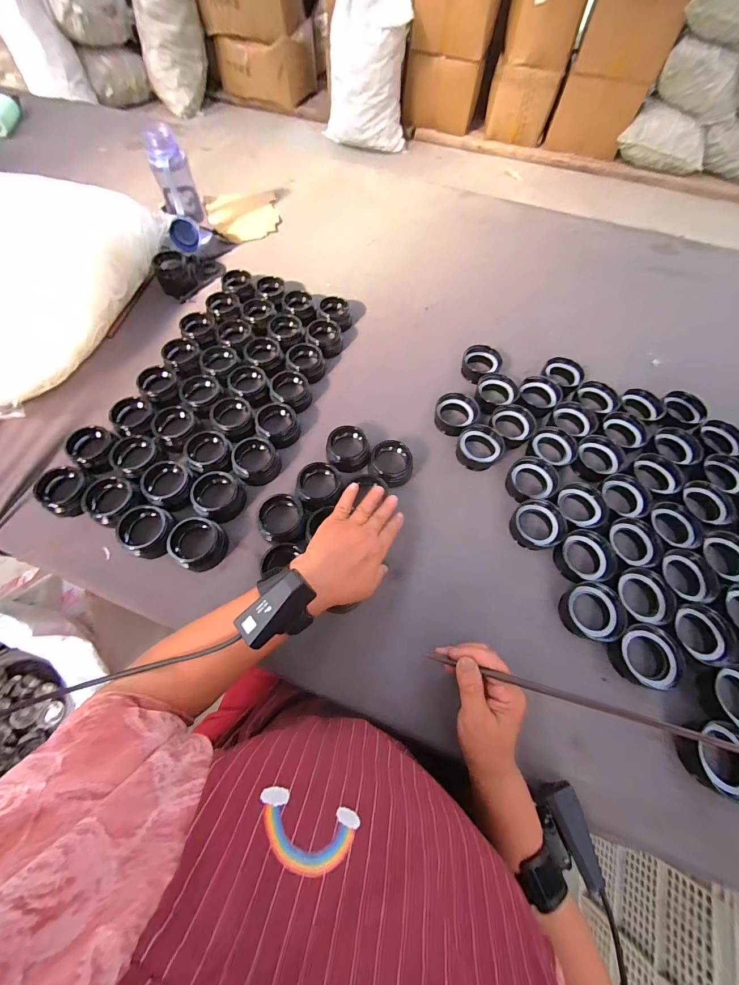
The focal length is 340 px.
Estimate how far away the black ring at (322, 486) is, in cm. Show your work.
Edge pixels: (316, 462), (316, 510)
Physical span ~ 6.7 cm
Span in the image = 510 - 462 = 48 px
Depth = focal length * physical span / span in the image = 340 * 6.7 / 48 = 47.5 cm
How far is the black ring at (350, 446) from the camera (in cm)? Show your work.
Edge pixels: (347, 425), (347, 473)
Physical span ~ 7.2 cm
Span in the image = 473 - 425 = 48 px
Depth = focal length * physical span / span in the image = 340 * 7.2 / 48 = 51.0 cm
